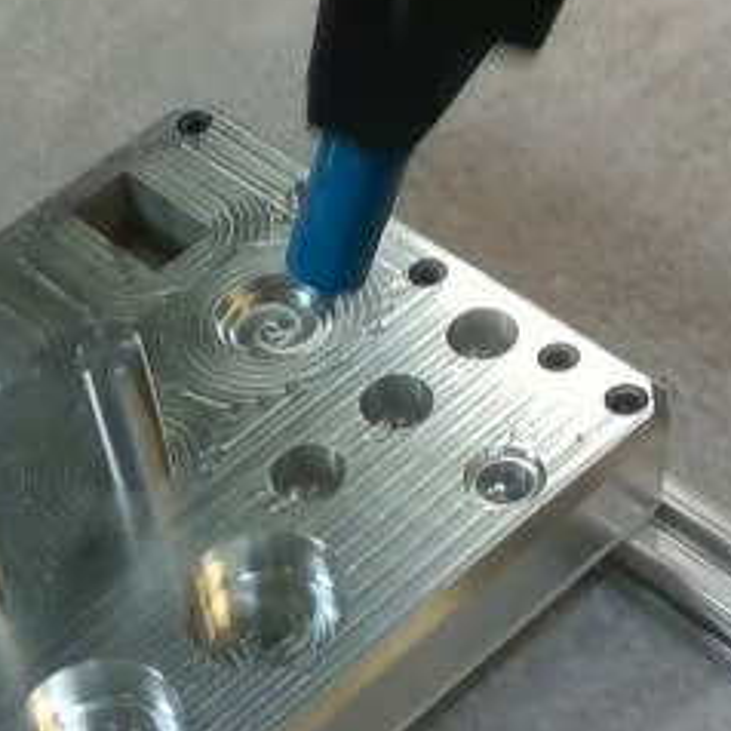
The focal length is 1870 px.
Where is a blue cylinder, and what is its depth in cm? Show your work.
Pixel: (354, 182)
Edge pixels: (303, 206), (382, 230)
Size in the image = √((382 − 303)² + (230 − 206)²) = 83 px
Real size ≈ 1.5 cm
Depth = focal length × real size ÷ size in the image = 1870 × 1.5 ÷ 83 = 33.8 cm
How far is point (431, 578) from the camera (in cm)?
42.5
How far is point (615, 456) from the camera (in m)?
0.442
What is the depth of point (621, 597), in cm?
47.8
